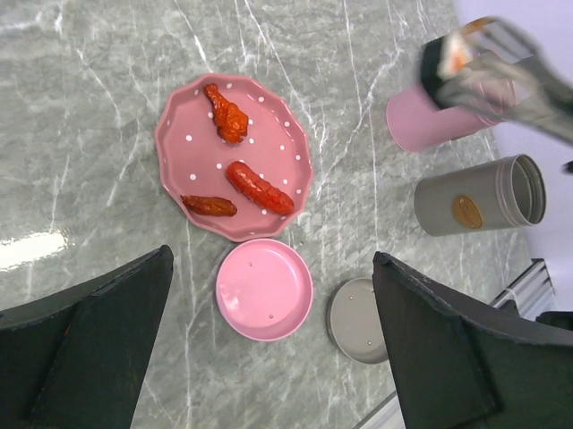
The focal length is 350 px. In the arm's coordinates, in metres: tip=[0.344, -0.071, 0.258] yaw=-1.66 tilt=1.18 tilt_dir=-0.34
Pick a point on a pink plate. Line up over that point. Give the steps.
Pink plate: at (195, 156)
Going straight down, the gripper lands at: (153, 278)
Offset right in the image ~ 0.029 m
Offset up in the image ~ 0.133 m
Image right, in the arm's axes = (cos(yaw), sin(yaw)) = (cos(-1.66), sin(-1.66)) = (-0.089, -0.996)
Image up, in the arm's axes = (-sin(yaw), cos(yaw)) = (0.996, -0.089)
Move = offset right * image right + offset up * image up = 0.029 * (-0.089, -0.996) + 0.133 * (0.996, -0.089) = (0.130, -0.041) m
Goal = tip + move = (0.344, -0.071) + (0.130, -0.041) = (0.474, -0.112) m
Length of the move = sqrt(0.130**2 + (-0.041)**2) = 0.136 m
Already lined up (within 0.02 m)? 0.136 >= 0.02, so no
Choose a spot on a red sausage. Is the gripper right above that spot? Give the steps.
Red sausage: at (257, 189)
Going straight down, the gripper lands at: (153, 278)
Offset right in the image ~ 0.094 m
Offset up in the image ~ 0.101 m
Image right, in the arm's axes = (cos(yaw), sin(yaw)) = (cos(-1.66), sin(-1.66)) = (-0.089, -0.996)
Image up, in the arm's axes = (-sin(yaw), cos(yaw)) = (0.996, -0.089)
Move = offset right * image right + offset up * image up = 0.094 * (-0.089, -0.996) + 0.101 * (0.996, -0.089) = (0.092, -0.103) m
Goal = tip + move = (0.344, -0.071) + (0.092, -0.103) = (0.436, -0.174) m
Length of the move = sqrt(0.092**2 + (-0.103)**2) = 0.138 m
Lined up (within 0.02 m)? 0.138 >= 0.02, so no
